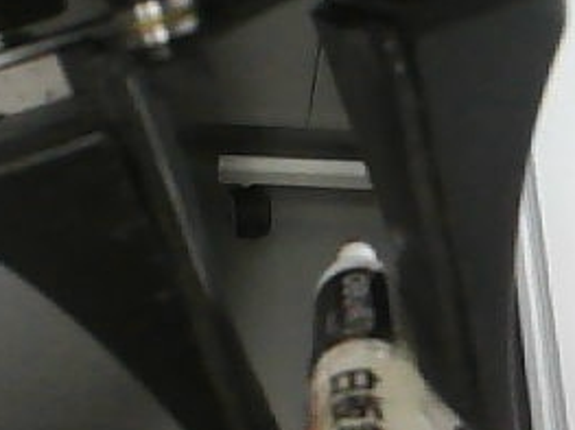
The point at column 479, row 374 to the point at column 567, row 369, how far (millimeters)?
294 millimeters
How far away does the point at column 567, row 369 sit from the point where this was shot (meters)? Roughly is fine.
0.43 meters
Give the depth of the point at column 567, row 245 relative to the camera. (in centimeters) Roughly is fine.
45 centimeters
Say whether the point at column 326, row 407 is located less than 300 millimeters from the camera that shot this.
yes
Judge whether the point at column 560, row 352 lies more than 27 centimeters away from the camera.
yes
